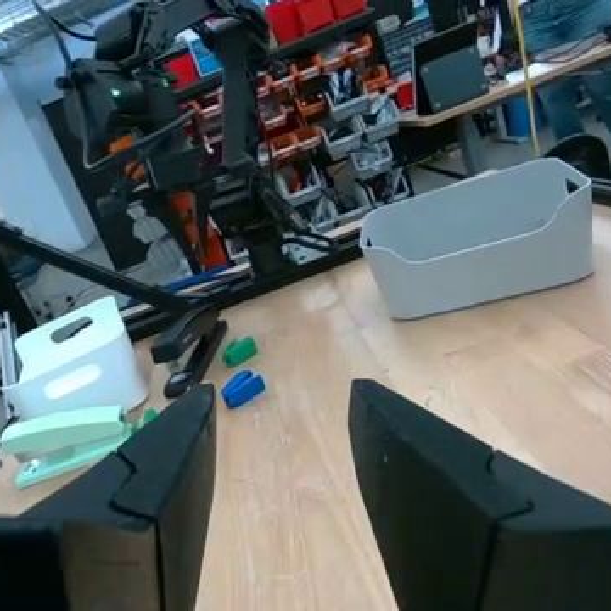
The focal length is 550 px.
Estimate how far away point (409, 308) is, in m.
0.515
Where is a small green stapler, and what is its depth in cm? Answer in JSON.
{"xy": [61, 440], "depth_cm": 50.0}
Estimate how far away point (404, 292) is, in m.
0.508
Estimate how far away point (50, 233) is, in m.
4.833
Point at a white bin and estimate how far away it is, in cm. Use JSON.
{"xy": [521, 213], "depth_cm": 56.8}
